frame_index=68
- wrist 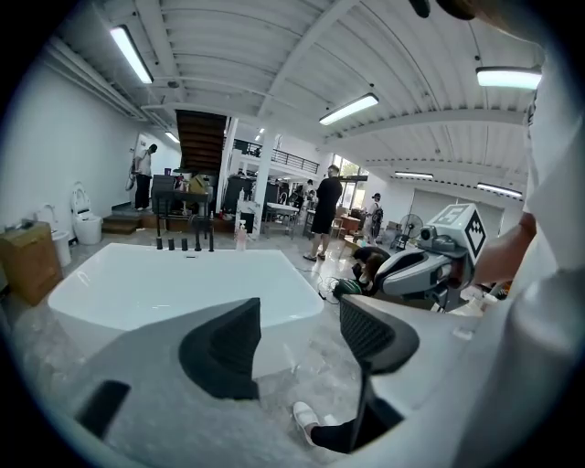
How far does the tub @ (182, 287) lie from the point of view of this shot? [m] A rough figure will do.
0.8
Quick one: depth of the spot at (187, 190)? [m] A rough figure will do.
2.4
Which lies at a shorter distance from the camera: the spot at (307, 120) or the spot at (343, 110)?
spot at (343, 110)
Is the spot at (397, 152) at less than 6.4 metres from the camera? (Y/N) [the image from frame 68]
Y
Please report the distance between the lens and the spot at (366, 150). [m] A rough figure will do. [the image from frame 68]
3.5
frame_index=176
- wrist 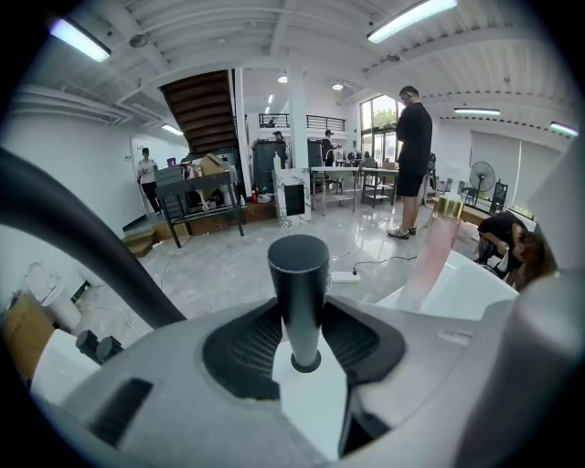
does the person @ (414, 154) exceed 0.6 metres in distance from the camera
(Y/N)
Y
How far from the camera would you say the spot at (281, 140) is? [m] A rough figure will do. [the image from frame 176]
2.1
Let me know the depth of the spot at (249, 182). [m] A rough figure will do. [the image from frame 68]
3.1
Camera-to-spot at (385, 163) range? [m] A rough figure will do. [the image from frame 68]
3.7
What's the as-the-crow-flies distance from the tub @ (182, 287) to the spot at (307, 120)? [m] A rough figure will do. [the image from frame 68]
3.7
